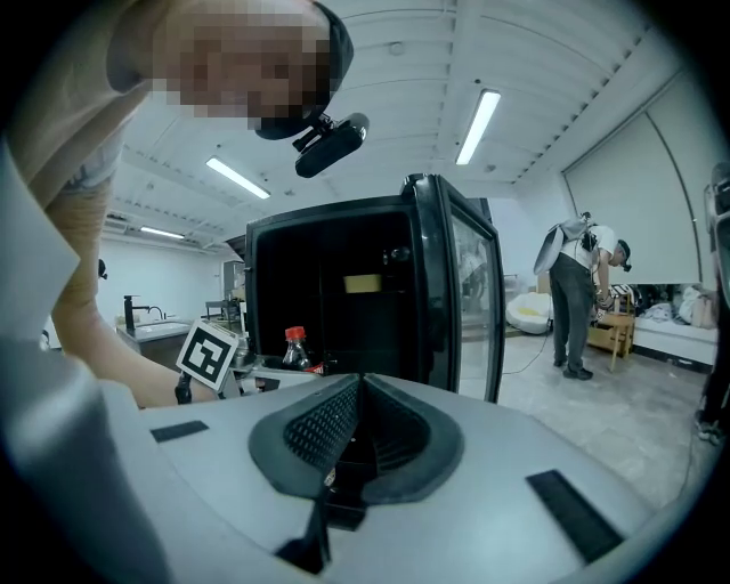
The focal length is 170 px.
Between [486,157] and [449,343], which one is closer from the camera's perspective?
[449,343]

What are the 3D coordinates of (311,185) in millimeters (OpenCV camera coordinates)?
(-1030, -2042, 2984)

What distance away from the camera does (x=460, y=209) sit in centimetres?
29.1

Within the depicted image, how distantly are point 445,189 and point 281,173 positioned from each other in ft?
10.786

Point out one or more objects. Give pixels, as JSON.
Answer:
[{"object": "black fridge", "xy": [342, 297]}]

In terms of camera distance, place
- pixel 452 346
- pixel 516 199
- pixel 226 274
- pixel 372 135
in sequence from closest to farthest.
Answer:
pixel 452 346 → pixel 372 135 → pixel 516 199 → pixel 226 274

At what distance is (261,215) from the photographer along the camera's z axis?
12.448 feet

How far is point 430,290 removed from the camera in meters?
0.250

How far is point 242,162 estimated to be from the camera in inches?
77.65

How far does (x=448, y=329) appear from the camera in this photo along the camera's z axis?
0.769 ft

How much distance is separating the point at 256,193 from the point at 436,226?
3.302 metres

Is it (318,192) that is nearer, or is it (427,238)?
(427,238)

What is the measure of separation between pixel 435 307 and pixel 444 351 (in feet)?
0.226

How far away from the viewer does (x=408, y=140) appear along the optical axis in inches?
78.28

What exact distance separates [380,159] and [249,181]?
2.093 metres

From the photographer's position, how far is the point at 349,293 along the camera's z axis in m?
0.465

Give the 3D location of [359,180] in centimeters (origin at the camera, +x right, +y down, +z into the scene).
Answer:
(-9.7, -210.0, 298.8)

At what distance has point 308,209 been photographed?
0.323 m
